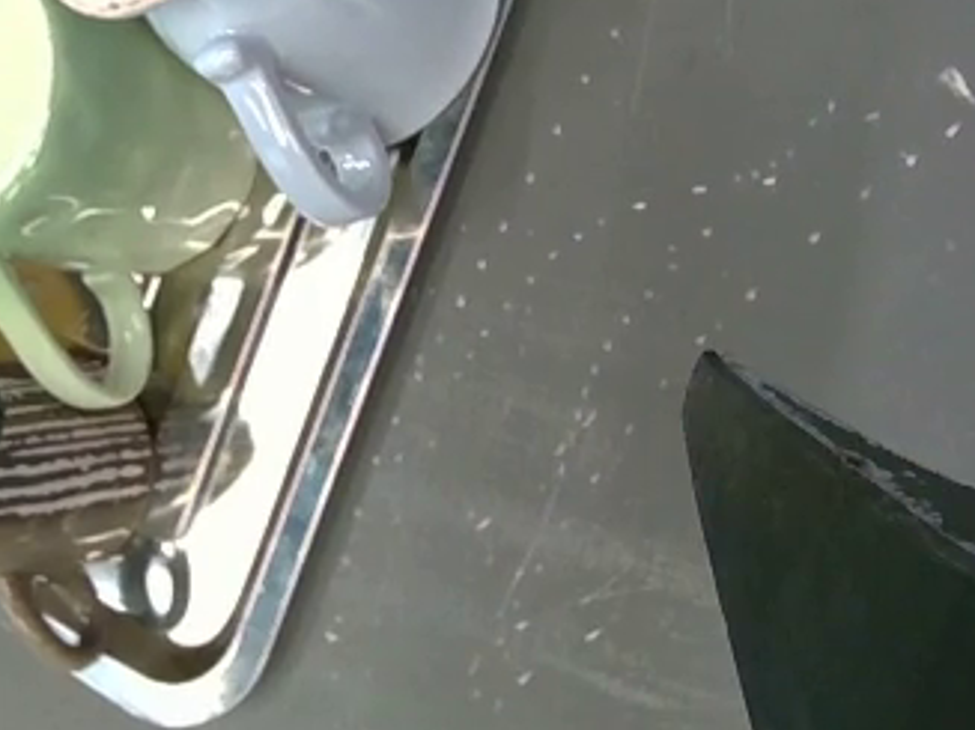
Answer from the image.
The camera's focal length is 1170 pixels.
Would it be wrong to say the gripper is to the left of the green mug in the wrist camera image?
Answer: yes
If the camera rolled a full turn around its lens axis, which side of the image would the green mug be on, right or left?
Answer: left
